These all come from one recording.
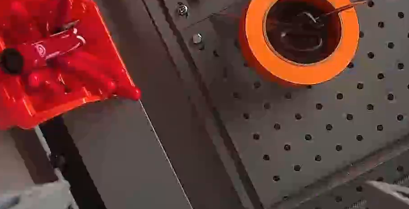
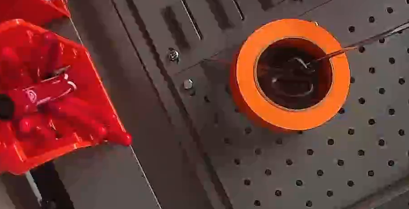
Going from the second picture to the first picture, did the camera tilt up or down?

down

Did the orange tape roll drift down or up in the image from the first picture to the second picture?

down

